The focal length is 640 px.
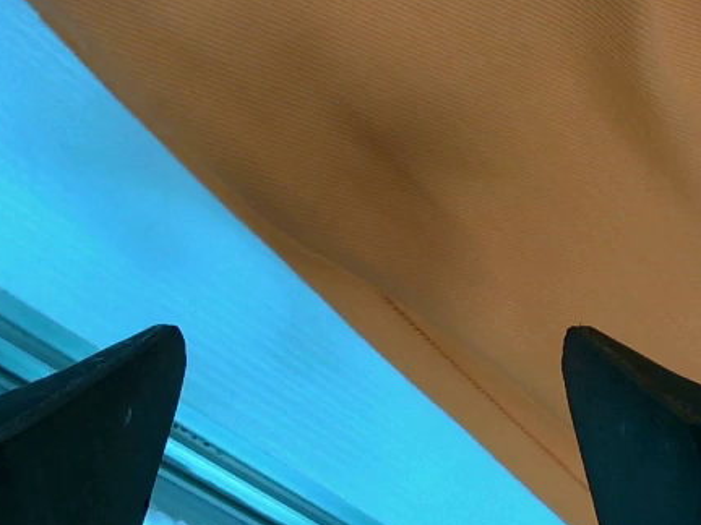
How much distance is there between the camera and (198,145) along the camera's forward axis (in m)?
0.18

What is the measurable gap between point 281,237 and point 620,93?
0.11 meters

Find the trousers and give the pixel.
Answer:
(521, 117)

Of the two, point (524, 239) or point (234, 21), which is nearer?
point (234, 21)

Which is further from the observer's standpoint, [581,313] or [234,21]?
[581,313]

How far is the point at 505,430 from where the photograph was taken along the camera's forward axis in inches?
9.20

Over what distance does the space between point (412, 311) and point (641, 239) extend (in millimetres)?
80

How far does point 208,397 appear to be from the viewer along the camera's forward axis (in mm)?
221

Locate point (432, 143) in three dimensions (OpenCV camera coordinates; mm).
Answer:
(24, -35, 186)

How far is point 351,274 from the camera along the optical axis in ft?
0.66

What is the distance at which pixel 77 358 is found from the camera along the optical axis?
21.4 centimetres

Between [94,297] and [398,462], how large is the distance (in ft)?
0.40

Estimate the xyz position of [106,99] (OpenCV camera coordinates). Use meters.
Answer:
(-0.067, -0.045, 0.178)

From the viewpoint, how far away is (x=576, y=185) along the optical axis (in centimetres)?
19.4

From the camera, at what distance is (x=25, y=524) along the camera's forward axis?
90mm

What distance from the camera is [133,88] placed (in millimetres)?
176

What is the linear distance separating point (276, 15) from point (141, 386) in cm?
10.2
